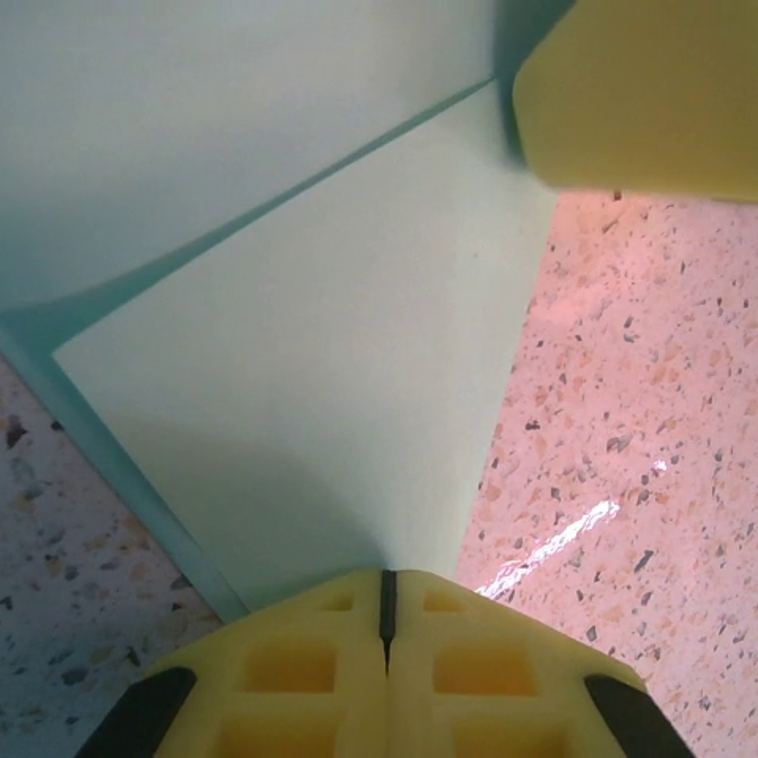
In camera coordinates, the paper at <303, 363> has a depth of 81 millimetres.
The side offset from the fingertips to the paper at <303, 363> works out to 11 millimetres left.
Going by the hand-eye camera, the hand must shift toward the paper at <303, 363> up.
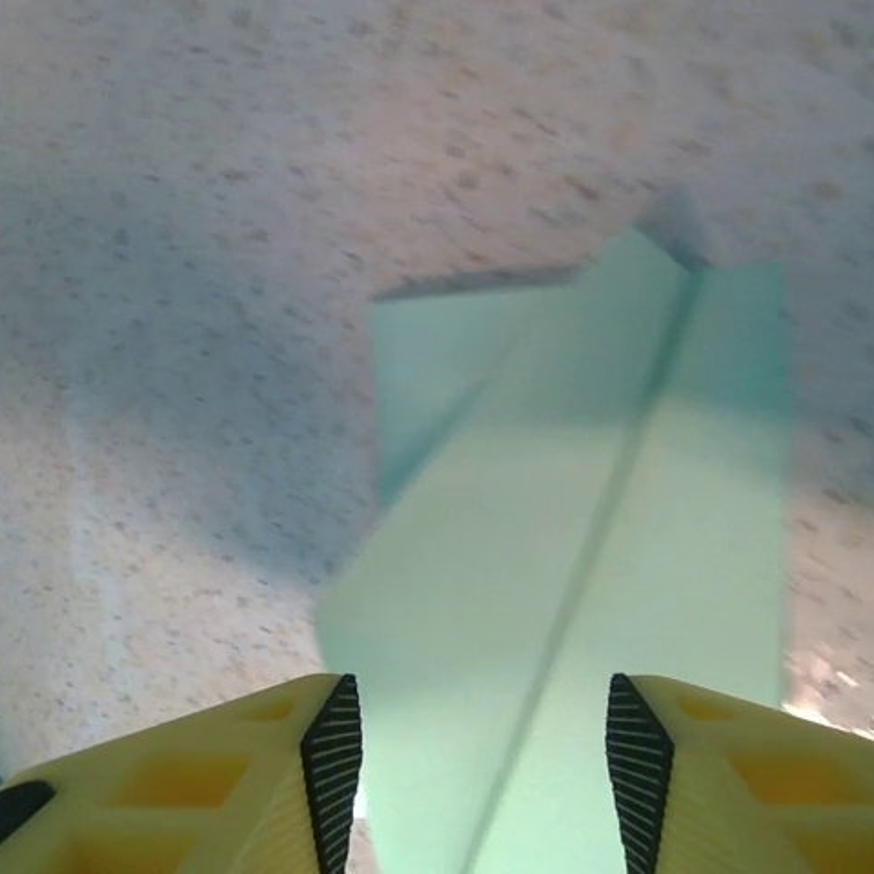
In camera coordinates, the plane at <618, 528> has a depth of 144 millimetres.
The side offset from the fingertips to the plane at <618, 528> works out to 27 millimetres right.
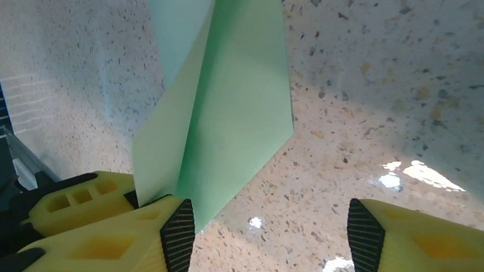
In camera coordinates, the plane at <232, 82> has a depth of 158 millimetres.
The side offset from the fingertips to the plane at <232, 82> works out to 18 millimetres left.
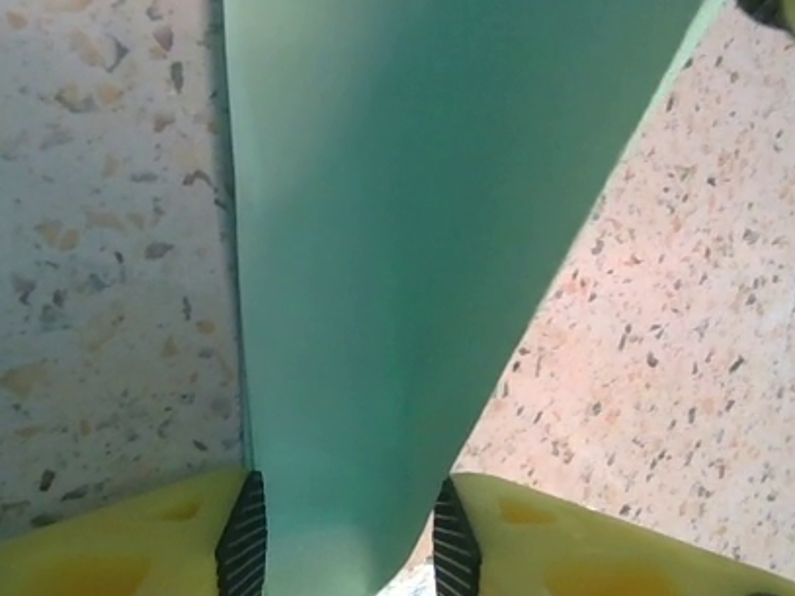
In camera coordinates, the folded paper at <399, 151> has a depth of 99 millimetres.
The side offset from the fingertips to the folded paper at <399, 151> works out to 6 millimetres right.
